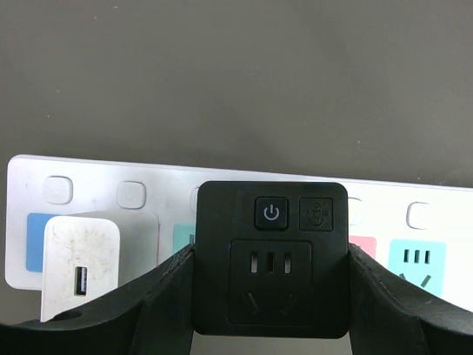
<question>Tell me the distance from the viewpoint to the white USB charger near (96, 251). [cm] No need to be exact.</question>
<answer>About 14 cm.</answer>
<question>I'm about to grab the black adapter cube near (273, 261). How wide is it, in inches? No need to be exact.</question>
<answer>About 2 in.</answer>
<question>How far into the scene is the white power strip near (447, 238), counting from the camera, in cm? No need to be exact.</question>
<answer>About 20 cm.</answer>
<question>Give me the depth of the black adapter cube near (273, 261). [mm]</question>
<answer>About 122 mm.</answer>
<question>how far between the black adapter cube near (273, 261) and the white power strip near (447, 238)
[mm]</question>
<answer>About 129 mm.</answer>
